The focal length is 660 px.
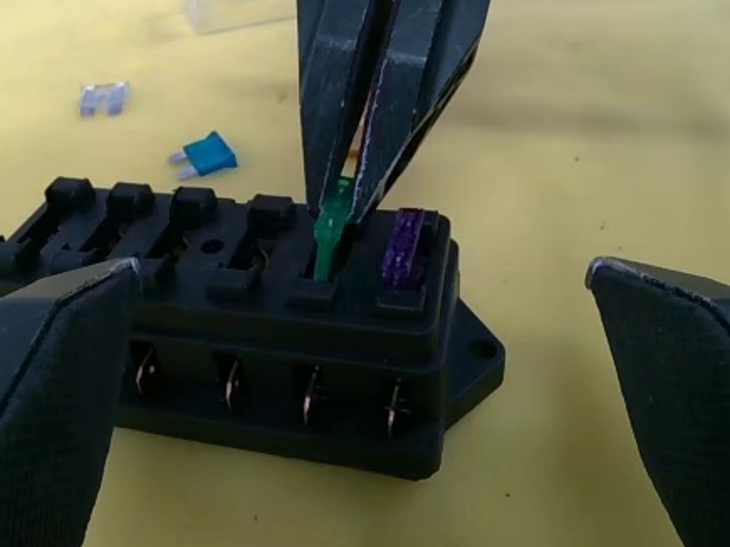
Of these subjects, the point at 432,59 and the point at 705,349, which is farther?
the point at 432,59

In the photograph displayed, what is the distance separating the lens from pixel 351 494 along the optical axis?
123 millimetres

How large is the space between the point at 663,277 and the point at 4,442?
0.263 feet

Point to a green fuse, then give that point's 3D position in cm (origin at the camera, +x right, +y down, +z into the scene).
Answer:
(333, 224), at (-0.6, -0.9, 12.2)

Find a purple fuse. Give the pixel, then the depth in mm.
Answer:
(401, 249), 120 mm

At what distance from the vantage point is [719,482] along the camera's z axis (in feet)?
0.25

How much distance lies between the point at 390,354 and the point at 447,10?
2.38 inches

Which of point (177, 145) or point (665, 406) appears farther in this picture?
point (177, 145)

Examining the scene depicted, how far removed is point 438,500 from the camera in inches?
4.78

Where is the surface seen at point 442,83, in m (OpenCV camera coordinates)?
(0.013, -0.033, 0.112)

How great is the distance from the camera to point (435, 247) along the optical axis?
124 millimetres

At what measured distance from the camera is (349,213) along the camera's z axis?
12.2cm

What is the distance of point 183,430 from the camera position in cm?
12.8

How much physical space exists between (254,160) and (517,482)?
13.1cm

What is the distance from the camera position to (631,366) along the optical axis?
9.5cm

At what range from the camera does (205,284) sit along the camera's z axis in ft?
0.39

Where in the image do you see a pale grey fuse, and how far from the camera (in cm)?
(104, 96), 24.6 cm

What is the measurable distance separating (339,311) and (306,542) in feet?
0.13

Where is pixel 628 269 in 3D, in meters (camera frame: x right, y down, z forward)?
(0.037, -0.001, 0.097)

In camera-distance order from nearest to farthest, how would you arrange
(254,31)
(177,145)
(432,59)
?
(432,59) → (177,145) → (254,31)
